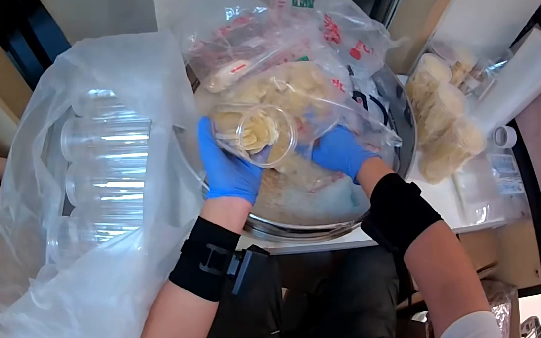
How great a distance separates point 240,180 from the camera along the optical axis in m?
0.403

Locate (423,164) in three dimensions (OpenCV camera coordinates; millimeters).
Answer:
(311, -11, 562)

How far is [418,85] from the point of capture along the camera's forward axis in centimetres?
54.4

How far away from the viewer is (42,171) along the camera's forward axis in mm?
367

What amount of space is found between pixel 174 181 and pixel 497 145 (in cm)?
75.6

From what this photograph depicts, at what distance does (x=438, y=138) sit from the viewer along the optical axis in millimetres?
530

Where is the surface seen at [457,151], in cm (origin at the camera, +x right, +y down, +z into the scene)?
(34.2, -3.5, 47.9)

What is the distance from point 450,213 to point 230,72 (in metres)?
0.533

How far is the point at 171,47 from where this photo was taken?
1.387 ft

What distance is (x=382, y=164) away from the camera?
1.460 ft

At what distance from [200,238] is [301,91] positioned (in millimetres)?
317

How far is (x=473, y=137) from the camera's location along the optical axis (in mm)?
460

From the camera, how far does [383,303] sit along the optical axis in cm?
52.4

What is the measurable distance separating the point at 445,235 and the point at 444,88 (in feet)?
1.033

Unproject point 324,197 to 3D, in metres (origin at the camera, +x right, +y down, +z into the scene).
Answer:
(0.095, 0.050, 0.528)

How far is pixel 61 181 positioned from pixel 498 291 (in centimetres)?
95.9

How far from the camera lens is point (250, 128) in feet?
1.385
